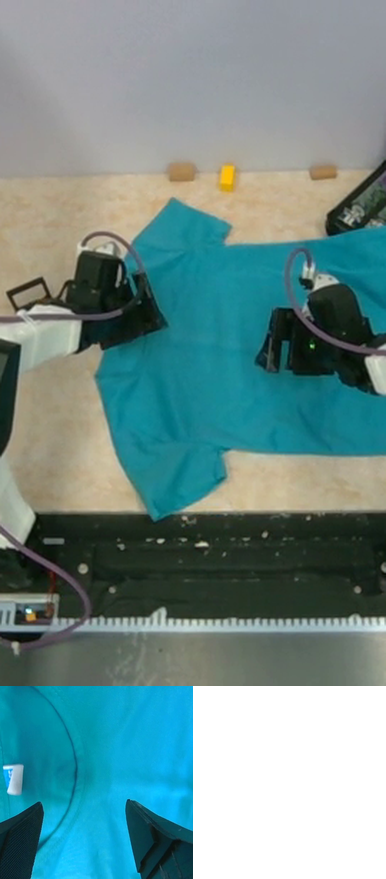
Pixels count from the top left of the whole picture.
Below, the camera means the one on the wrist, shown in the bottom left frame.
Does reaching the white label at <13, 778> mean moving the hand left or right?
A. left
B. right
A.

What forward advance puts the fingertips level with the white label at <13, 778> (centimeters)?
1.2 cm

